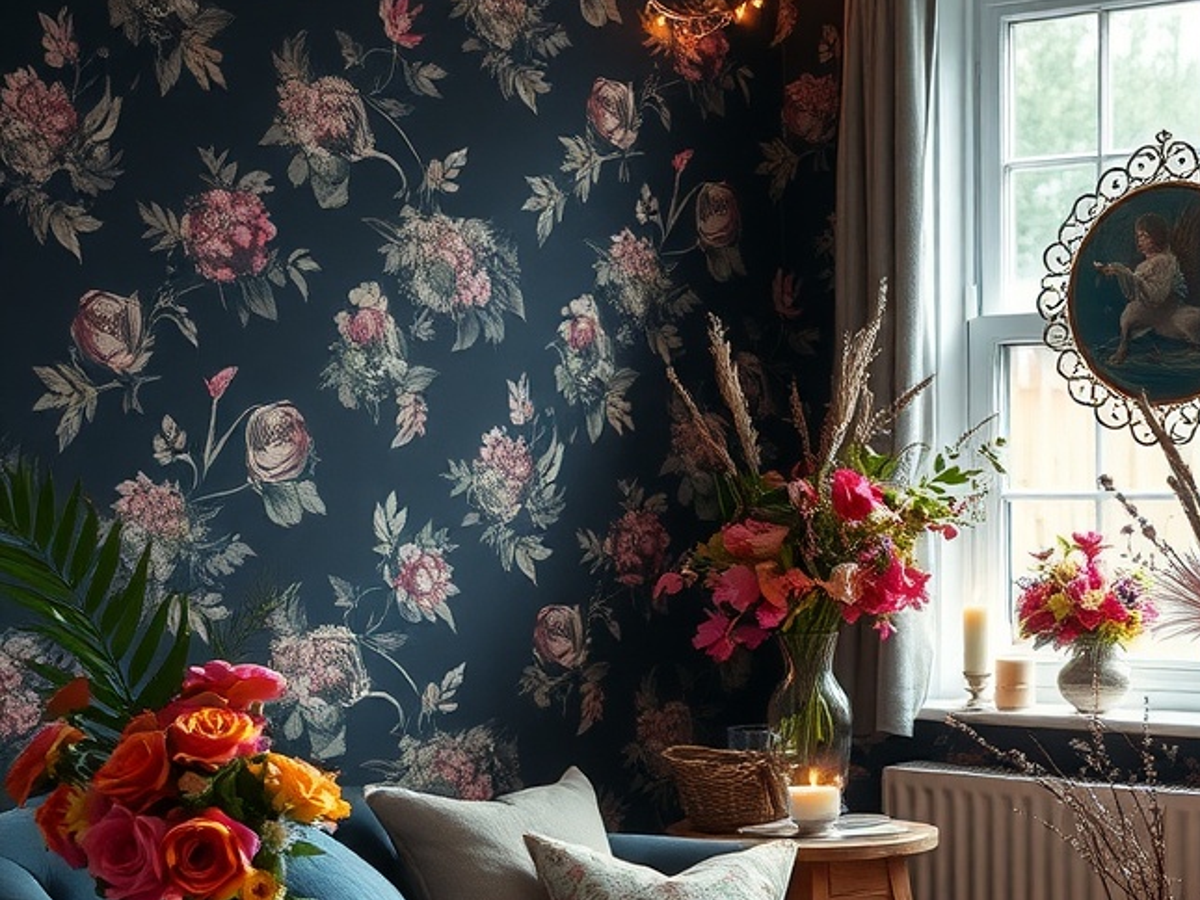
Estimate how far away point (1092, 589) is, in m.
4.355
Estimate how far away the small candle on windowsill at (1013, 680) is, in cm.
459.4
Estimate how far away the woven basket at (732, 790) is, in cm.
407.4
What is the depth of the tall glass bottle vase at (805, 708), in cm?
413.3
